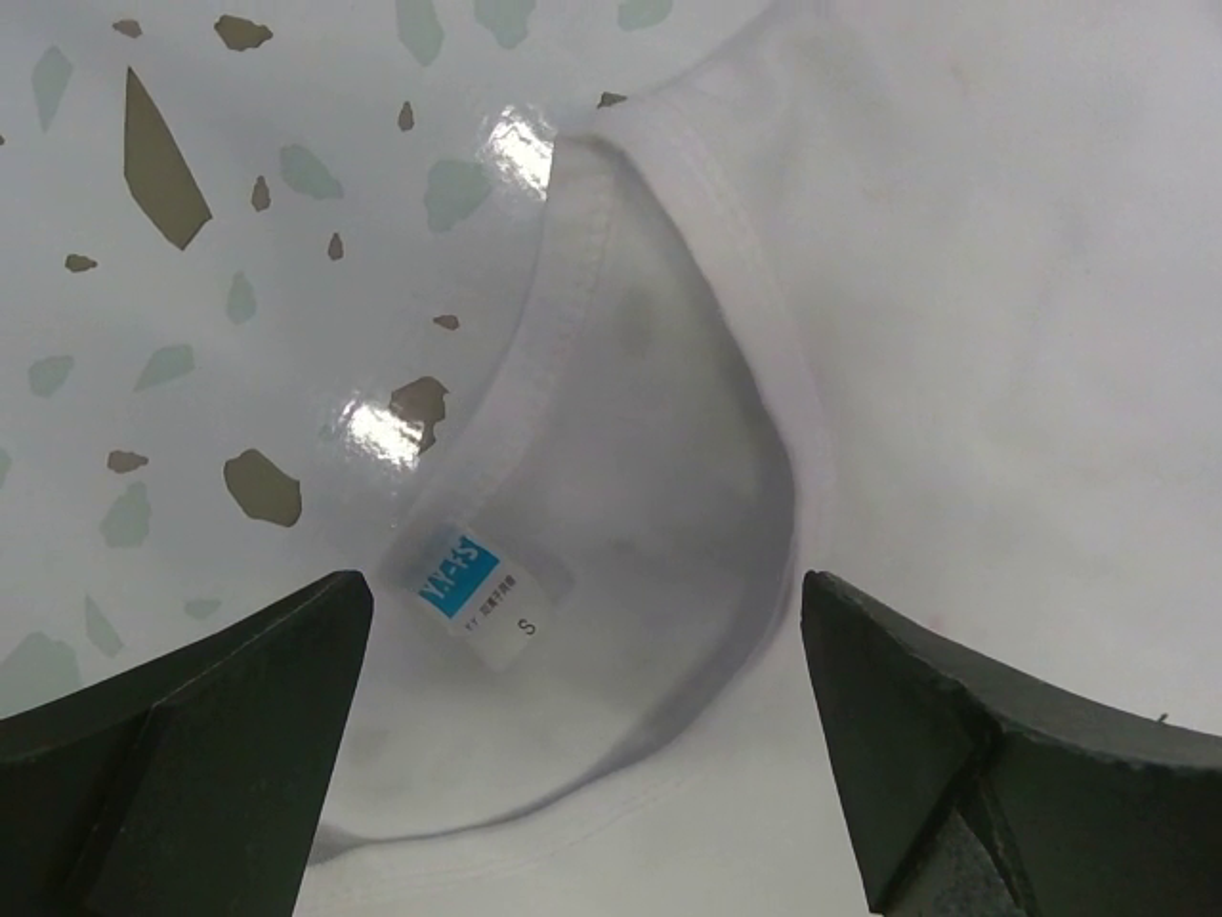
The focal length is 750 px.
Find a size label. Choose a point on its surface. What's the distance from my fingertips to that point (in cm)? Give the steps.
Where the fingertips would meet: pixel (581, 588), depth ≈ 14.8 cm
Size label: pixel (474, 589), depth ≈ 16.8 cm
Forward = object depth − fingertip depth = 16.8 − 14.8 = 2.0 cm
Right of the fingertips ≈ -2.5 cm
Down from the fingertips ≈ 0.4 cm
Straight-line distance = √(forward² + right² + down²) = √(2.0² + (-2.5)² + 0.4²) = 3.2 cm
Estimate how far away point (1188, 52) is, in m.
0.140
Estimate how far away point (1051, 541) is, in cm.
16.3
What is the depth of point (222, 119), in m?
0.145
